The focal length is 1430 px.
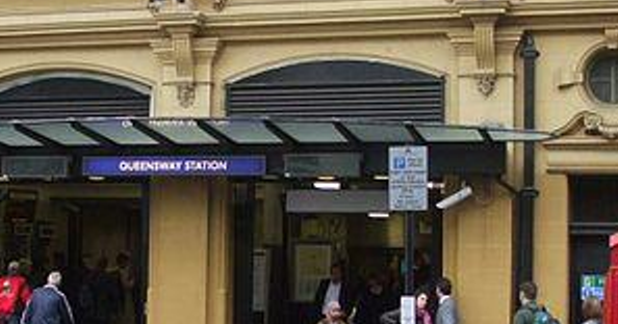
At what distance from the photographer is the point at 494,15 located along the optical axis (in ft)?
57.3

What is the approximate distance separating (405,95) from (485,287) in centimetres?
264

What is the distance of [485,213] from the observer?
17.5m

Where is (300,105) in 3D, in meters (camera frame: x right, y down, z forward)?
(-0.12, -0.74, 18.57)

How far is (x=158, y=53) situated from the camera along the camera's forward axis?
1885 cm

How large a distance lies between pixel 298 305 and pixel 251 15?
5012 mm

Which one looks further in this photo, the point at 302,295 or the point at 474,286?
the point at 302,295

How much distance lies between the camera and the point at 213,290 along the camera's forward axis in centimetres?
1854

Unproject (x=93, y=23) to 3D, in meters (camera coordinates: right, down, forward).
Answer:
(-2.89, -1.86, 19.06)

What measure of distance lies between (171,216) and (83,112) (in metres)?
2.05

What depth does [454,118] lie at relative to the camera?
58.6 ft

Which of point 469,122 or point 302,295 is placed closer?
point 469,122

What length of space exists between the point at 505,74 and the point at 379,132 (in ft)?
6.11

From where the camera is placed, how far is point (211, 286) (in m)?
18.5

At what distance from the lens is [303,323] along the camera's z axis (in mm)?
21115

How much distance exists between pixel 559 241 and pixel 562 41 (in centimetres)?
245

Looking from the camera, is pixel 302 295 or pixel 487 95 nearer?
pixel 487 95

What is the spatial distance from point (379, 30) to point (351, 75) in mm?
687

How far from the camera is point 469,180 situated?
692 inches

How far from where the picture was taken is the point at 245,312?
61.9 ft

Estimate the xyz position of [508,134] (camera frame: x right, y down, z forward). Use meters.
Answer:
(2.29, -0.31, 16.60)
